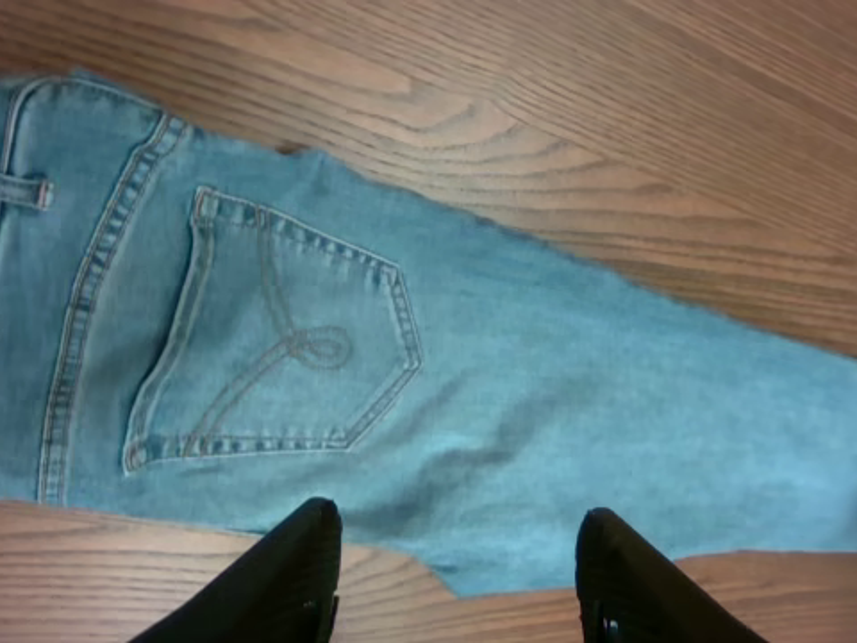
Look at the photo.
In a left-to-right scan of the image, is the back pocket met after or before the midpoint?
before

If a plan requires the back pocket to be right of the gripper in the camera view, is that requirement met?
no

